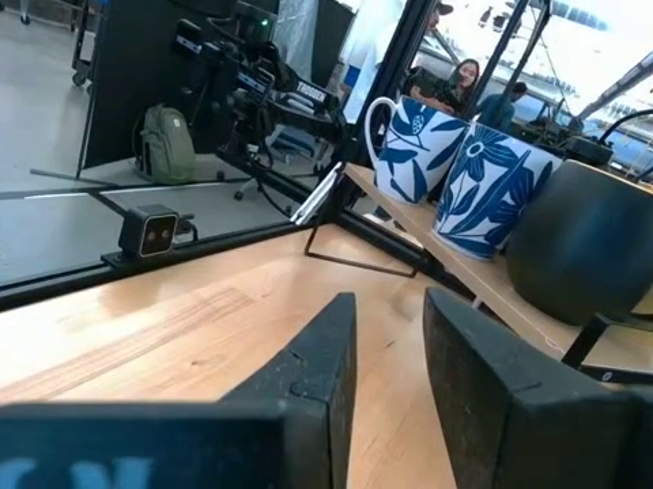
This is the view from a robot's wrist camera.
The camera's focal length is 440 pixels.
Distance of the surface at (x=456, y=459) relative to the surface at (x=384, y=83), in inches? ~27.5in
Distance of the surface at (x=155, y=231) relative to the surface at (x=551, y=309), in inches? ~14.7in
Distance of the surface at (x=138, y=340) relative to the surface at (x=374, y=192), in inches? ~11.0in
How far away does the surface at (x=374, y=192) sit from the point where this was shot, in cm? ~48.9cm
